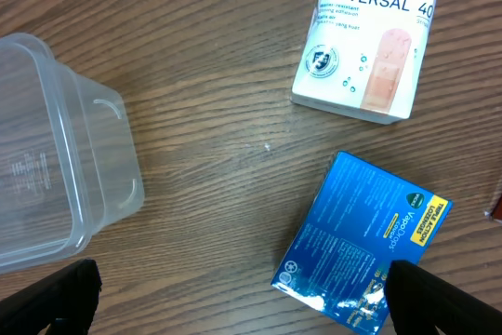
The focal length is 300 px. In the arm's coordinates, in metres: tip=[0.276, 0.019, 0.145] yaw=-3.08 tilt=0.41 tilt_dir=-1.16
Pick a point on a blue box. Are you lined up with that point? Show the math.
Blue box: at (376, 217)
Going straight down, the gripper lands at: (266, 201)
Error right in the image ~ 0.077 m
Error up in the image ~ -0.004 m
Image right, in the arm's axes = (cos(yaw), sin(yaw)) = (cos(-3.08), sin(-3.08)) = (-0.998, -0.062)
Image up, in the arm's axes = (-sin(yaw), cos(yaw)) = (0.062, -0.998)
Move = error right * image right + error up * image up = 0.077 * (-0.998, -0.062) + (-0.004) * (0.062, -0.998) = (-0.077, -0.001) m
Target = tip + move = (0.276, 0.019) + (-0.077, -0.001) = (0.199, 0.018) m
Distance to move = sqrt((-0.077)**2 + (-0.001)**2) = 0.077 m
Lined up (within 0.02 m)? 0.077 >= 0.02, so no
